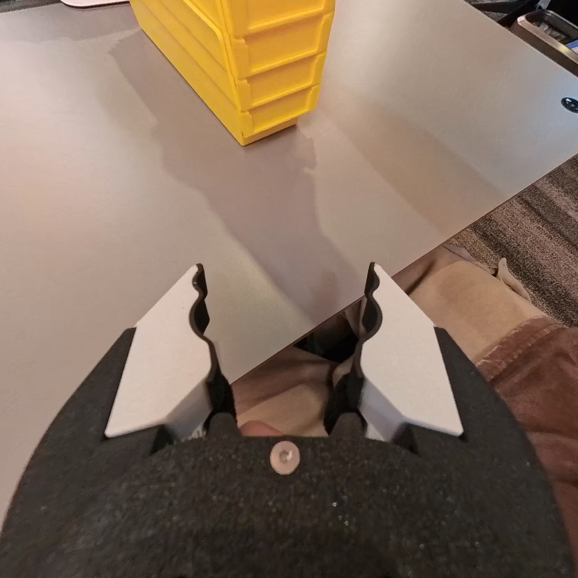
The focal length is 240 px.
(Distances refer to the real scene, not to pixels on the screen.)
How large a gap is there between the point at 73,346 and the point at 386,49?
55.6cm

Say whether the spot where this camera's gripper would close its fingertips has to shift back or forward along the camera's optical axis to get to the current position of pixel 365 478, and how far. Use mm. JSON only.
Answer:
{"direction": "back", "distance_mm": 106}

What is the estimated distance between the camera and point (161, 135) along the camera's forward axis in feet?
0.899

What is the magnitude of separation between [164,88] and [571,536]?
1.834 ft

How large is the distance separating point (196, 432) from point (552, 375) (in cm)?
31.1

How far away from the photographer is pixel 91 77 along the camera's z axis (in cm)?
29.7

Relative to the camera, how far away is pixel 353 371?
77 mm

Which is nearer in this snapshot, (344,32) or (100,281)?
(100,281)

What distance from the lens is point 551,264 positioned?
3.398ft

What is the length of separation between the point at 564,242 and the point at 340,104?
139.1cm

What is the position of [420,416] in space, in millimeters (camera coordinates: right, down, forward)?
(33, 32, 61)

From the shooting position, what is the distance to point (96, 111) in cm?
27.8

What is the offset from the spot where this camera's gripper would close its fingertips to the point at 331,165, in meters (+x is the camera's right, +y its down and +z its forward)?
(0.049, -0.128, 0.127)

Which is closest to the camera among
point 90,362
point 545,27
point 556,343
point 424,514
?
point 424,514

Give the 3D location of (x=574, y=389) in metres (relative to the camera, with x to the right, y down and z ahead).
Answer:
(0.249, 0.087, 0.211)

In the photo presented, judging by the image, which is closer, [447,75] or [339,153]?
[339,153]

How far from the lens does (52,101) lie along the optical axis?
0.909 feet

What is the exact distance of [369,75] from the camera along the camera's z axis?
1.139ft

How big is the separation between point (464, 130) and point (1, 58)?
586mm

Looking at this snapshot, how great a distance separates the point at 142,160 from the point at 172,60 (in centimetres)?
15.4

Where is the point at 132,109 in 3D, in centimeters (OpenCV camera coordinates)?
(-18.4, -21.1, 28.4)

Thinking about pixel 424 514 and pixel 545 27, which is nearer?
pixel 424 514

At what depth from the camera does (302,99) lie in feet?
0.847

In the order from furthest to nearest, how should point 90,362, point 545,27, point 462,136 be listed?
point 545,27
point 462,136
point 90,362

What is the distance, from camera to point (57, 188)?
0.237 m

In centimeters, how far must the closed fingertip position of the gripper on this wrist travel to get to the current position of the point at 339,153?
20.7

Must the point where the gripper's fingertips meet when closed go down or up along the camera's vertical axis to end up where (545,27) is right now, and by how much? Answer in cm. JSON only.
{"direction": "up", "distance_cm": 109.0}
